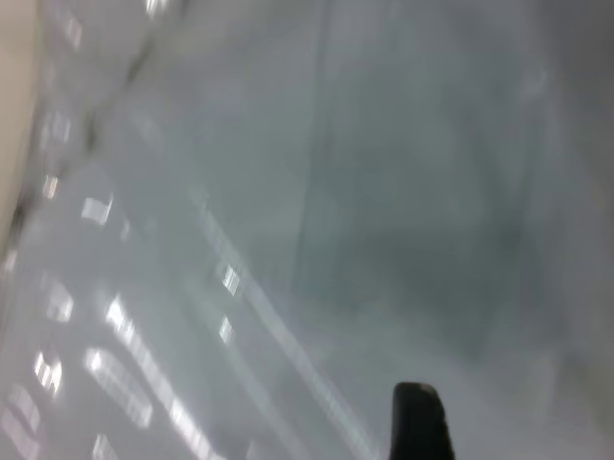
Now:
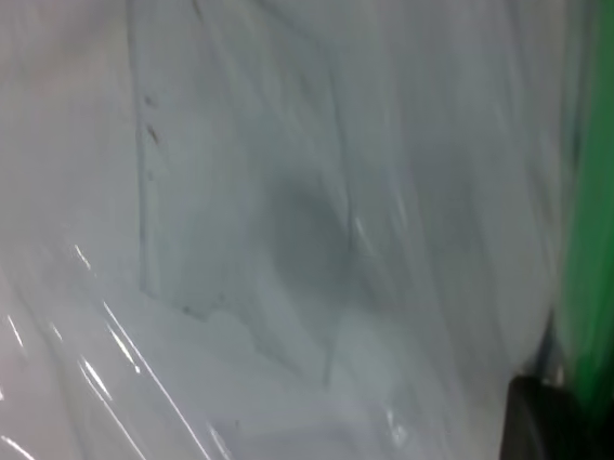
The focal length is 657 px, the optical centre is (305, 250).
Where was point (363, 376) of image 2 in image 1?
hidden
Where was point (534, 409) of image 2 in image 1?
on the gripper
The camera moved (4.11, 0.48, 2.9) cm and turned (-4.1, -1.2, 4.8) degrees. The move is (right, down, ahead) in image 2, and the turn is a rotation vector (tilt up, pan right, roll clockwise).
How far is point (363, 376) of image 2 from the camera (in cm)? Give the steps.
In image 1: hidden, so can't triangulate
Estimated depth ≈ 23.2 cm
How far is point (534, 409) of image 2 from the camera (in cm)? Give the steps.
In image 1: it moves with the camera, so can't triangulate
Estimated depth ≈ 11.1 cm
